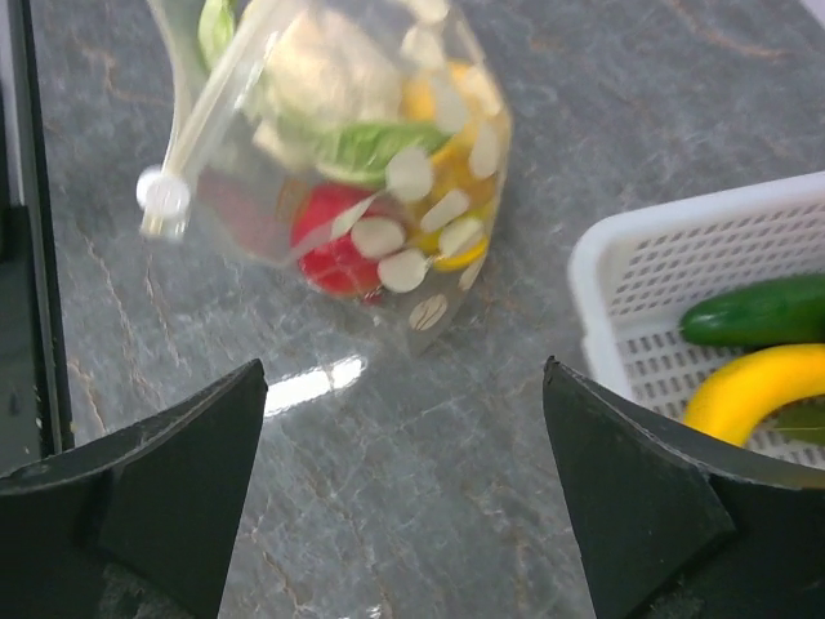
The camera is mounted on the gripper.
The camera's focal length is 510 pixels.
Operator: What left-right shift would put the TCP in line with the green cucumber at pixel (775, 312)?
Robot: Relative to the jaws, the side-to-side position of the green cucumber at pixel (775, 312) is 238 millimetres to the right.
Operator: Tell me whether the banana at pixel (768, 379) or the white slotted basket at pixel (646, 263) is closer to the end effector's fingertips.
Robot: The fingertips lie closer to one of the banana at pixel (768, 379) and the white slotted basket at pixel (646, 263): the white slotted basket.
Operator: What advance is still needed to bring the fingertips level with the green cucumber at pixel (775, 312)?
Robot: In the gripper's forward direction, the gap from the tips to the green cucumber at pixel (775, 312) measures 125 millimetres.
